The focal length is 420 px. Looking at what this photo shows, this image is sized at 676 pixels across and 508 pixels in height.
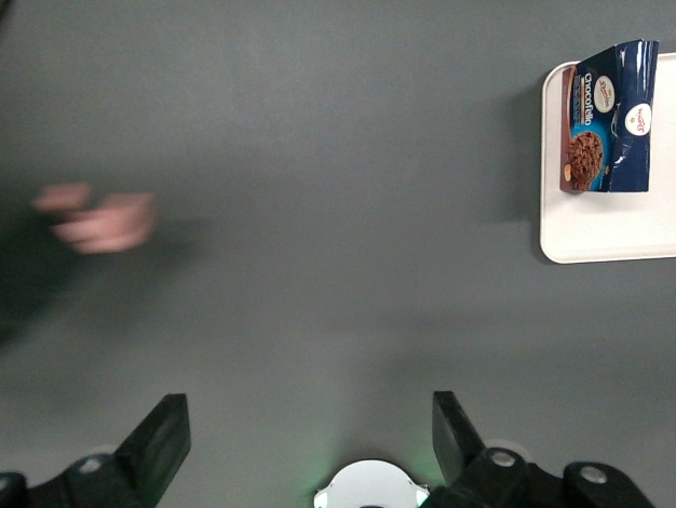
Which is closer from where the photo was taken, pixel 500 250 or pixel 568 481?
pixel 568 481

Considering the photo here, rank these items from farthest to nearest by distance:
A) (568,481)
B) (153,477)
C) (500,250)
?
(500,250)
(153,477)
(568,481)

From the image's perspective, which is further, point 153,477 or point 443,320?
point 443,320

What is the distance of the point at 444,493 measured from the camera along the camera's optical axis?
0.275ft

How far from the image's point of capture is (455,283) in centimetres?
54.7

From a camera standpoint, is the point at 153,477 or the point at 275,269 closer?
the point at 153,477

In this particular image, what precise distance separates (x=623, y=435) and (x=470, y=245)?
397mm

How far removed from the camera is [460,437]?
0.11 metres

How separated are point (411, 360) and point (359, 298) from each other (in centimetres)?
12.0

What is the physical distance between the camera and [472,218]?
1.703ft

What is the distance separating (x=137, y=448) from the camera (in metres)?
0.12

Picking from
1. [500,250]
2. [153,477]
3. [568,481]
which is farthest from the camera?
[500,250]

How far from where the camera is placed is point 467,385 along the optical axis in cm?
59.4

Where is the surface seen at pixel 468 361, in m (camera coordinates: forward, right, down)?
(0.582, 0.182, 0.150)

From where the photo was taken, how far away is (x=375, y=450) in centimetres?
63.7

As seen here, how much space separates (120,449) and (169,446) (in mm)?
19

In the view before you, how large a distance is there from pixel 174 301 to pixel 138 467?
18.55 inches

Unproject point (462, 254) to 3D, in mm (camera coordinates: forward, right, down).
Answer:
(534, 159, 1)

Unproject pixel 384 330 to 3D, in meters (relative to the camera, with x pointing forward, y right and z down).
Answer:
(0.572, 0.064, 0.104)

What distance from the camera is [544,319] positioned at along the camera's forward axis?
1.841ft

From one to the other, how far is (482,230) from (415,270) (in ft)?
0.32

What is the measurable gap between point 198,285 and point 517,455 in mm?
505

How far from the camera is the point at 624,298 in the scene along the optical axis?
21.84 inches
